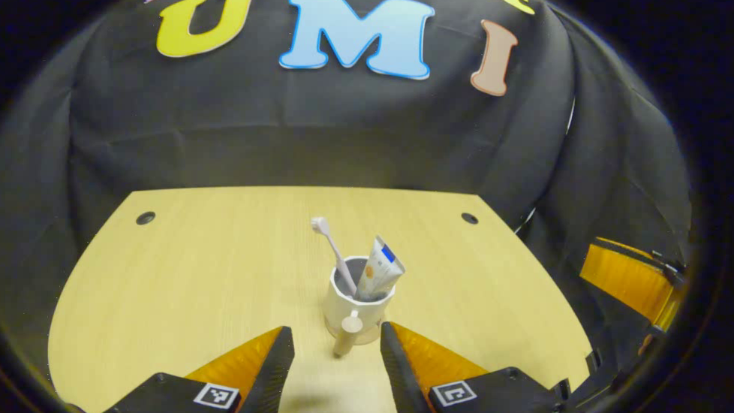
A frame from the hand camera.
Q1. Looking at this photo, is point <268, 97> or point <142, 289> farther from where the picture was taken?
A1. point <268, 97>

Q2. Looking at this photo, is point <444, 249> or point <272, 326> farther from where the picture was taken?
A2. point <444, 249>

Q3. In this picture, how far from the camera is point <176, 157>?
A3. 0.506 m

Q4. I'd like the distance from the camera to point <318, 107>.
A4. 0.527 m

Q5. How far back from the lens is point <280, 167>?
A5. 0.602 m

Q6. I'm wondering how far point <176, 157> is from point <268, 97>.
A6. 0.325 m

